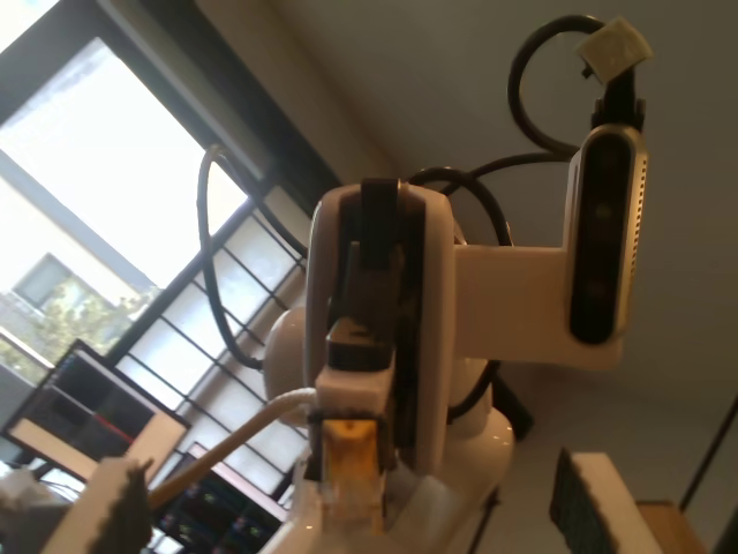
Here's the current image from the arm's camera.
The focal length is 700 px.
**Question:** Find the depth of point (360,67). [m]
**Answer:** About 2.54 m

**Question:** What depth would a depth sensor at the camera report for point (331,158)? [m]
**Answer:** About 2.73 m

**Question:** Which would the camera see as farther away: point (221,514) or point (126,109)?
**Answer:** Point (126,109)

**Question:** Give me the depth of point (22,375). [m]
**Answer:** About 2.53 m

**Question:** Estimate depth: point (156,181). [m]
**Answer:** About 2.78 m

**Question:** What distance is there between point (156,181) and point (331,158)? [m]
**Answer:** About 0.70 m

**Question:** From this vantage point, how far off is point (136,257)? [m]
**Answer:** About 2.74 m

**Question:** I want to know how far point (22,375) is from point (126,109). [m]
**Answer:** About 1.06 m

